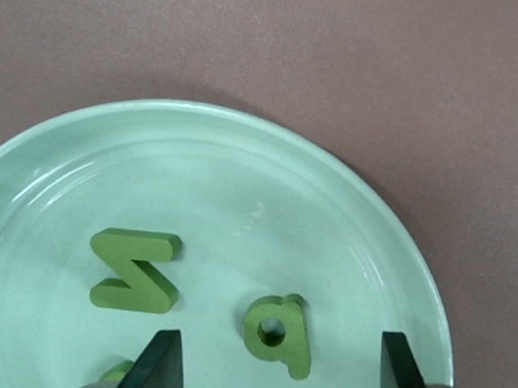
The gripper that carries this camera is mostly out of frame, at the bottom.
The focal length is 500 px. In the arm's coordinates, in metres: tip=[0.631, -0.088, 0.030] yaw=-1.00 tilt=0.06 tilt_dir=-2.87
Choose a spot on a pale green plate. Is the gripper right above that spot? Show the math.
Pale green plate: pixel (14, 194)
Spot straight below the gripper: (284, 339)
Gap right in the picture ~ -0.095 m
Gap up in the picture ~ 0.059 m
Picture right, in the arm's axes = (cos(yaw), sin(yaw)) = (cos(-1.00), sin(-1.00)) = (0.540, -0.841)
Picture up, in the arm's axes = (-sin(yaw), cos(yaw)) = (0.841, 0.540)
Move = gap right * picture right + gap up * picture up = -0.095 * (0.540, -0.841) + 0.059 * (0.841, 0.540) = (-0.002, 0.112) m
New position = tip + move = (0.631, -0.088) + (-0.002, 0.112) = (0.629, 0.024) m
Length of the move = sqrt((-0.002)**2 + 0.112**2) = 0.112 m
Lined up (within 0.02 m)? 0.112 >= 0.02, so no
